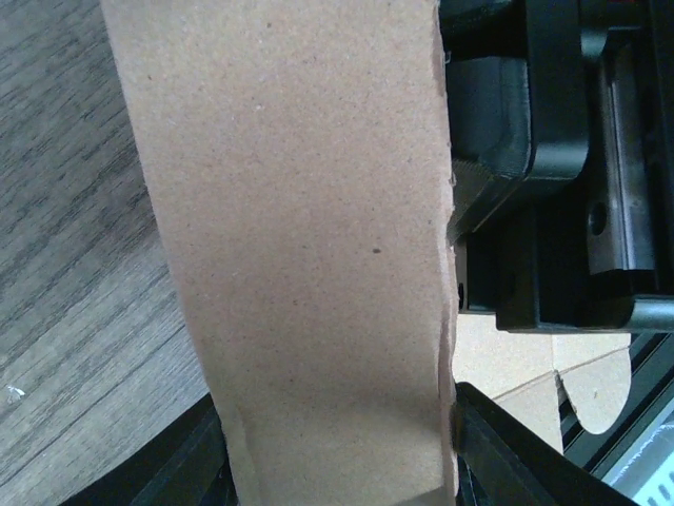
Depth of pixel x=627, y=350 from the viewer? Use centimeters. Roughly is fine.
That's 24 centimeters.
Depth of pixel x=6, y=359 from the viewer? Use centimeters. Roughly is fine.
That's 14 centimeters.
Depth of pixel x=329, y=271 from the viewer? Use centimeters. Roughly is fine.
That's 8 centimeters.
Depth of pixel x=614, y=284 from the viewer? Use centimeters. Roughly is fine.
That's 7 centimeters.
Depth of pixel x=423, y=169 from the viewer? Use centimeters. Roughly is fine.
That's 7 centimeters.
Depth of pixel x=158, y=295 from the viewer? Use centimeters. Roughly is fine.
That's 16 centimeters.
